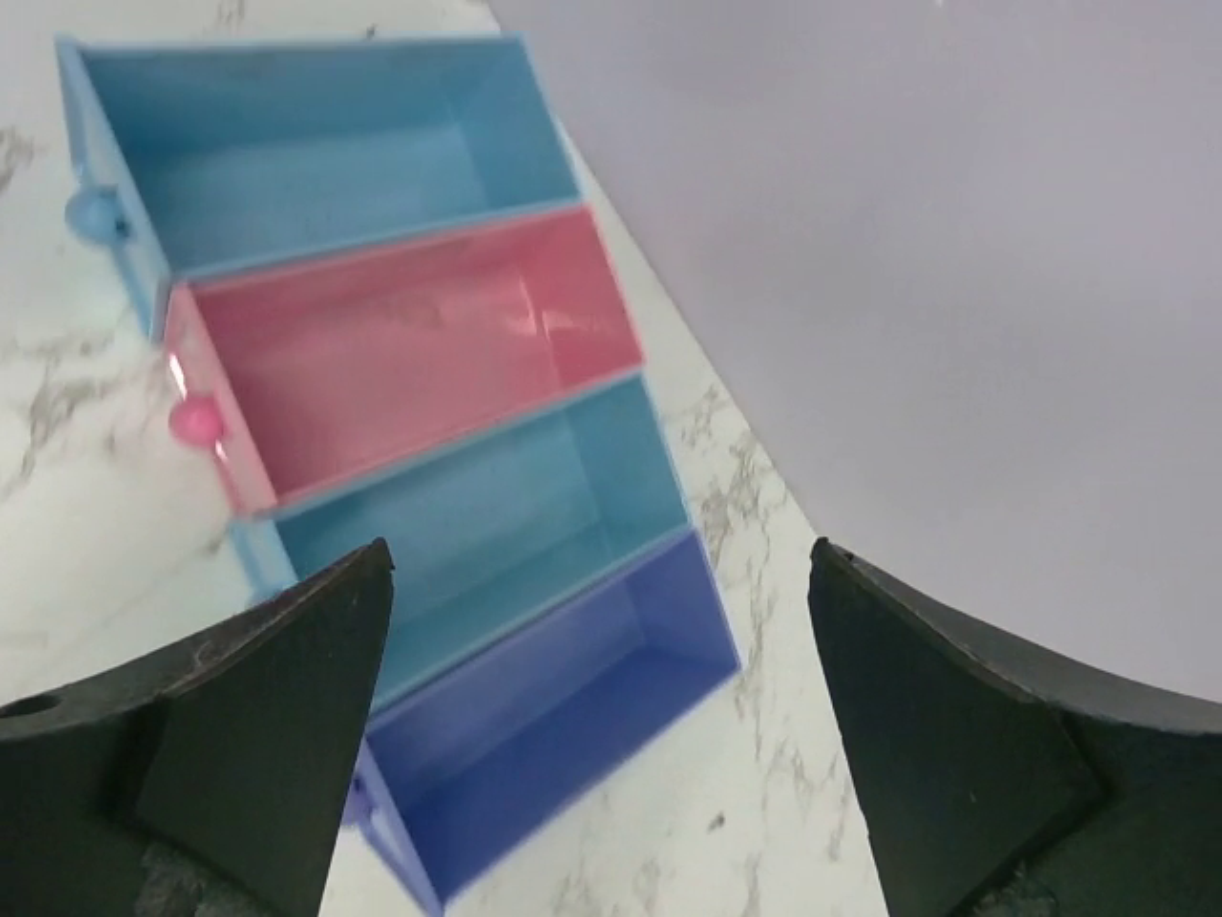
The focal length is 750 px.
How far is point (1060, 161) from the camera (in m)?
0.259
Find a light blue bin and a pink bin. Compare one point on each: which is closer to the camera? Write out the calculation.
Light blue bin: at (527, 514), depth ~ 36.9 cm
Pink bin: at (329, 371), depth ~ 32.2 cm
Comparison: 32.2 < 36.9
Closer: pink bin
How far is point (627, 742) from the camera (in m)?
0.320
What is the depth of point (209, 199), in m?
0.297
